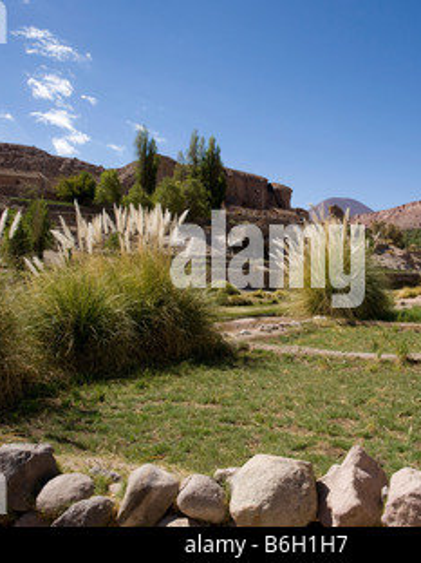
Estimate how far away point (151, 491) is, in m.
1.886
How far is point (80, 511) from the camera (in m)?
1.844
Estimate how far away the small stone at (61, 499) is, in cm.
195.0
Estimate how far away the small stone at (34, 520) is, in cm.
195.4
